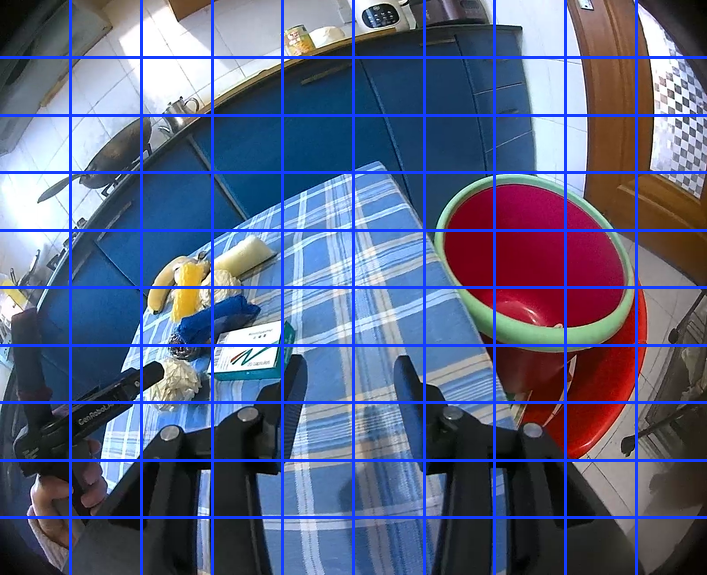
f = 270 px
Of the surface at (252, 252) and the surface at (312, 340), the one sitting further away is the surface at (252, 252).
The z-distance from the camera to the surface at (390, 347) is 207mm.
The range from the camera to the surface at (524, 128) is 844mm.
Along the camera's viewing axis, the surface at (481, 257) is 392mm out.
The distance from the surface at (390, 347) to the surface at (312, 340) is 74mm.
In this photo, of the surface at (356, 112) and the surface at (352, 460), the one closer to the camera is the surface at (352, 460).
